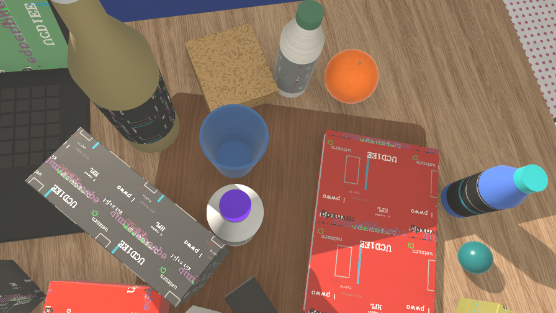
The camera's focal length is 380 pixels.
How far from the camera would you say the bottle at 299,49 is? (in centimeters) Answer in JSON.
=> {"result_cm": 45}
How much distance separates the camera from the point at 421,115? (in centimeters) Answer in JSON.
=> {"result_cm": 59}
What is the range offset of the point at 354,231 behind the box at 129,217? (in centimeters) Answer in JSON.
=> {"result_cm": 20}
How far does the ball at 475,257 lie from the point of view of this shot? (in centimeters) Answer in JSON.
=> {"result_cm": 50}
